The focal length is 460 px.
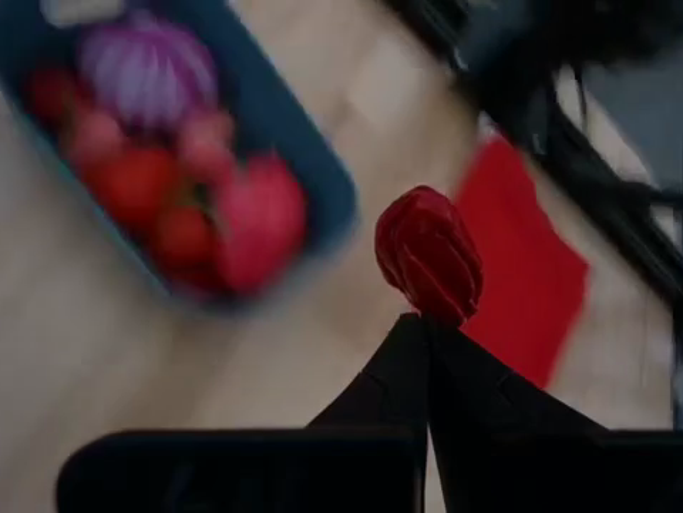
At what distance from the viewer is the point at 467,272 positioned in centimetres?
10.7

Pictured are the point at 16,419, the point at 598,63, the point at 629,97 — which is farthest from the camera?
the point at 629,97

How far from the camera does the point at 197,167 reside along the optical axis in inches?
8.71

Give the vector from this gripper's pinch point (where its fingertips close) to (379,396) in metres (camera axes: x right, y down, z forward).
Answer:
(-0.014, 0.000, -0.043)

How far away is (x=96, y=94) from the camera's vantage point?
8.69 inches

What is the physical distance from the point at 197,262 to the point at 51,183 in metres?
0.075

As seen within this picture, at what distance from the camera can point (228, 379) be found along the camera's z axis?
238mm

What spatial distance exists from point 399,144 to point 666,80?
11.716 ft

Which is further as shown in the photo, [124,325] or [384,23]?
[384,23]

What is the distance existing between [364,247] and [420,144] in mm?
107

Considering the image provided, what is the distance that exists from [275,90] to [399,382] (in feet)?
0.682

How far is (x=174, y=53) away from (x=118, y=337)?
134 millimetres

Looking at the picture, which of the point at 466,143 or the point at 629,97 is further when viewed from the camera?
the point at 629,97

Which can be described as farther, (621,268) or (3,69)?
(621,268)

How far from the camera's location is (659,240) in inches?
19.25

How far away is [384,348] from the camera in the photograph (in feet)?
0.280

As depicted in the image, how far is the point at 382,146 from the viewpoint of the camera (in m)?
0.335

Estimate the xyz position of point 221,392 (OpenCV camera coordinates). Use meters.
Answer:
(-0.060, 0.068, 0.235)

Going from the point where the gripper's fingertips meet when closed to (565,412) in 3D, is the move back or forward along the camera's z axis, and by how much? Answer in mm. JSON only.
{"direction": "back", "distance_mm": 49}

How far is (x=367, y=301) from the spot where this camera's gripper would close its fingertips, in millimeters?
186

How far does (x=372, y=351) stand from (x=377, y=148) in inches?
5.67

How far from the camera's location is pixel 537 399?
6.3 centimetres

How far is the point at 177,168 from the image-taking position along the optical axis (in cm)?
21.9

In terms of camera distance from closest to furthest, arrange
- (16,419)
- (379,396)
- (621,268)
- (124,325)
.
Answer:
(379,396)
(16,419)
(124,325)
(621,268)

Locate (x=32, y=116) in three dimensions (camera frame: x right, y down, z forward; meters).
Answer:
(-0.136, -0.062, 0.215)

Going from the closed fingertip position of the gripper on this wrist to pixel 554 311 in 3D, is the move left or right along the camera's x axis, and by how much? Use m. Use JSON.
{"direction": "right", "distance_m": 0.157}

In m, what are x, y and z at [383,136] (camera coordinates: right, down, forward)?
(0.031, -0.088, 0.338)
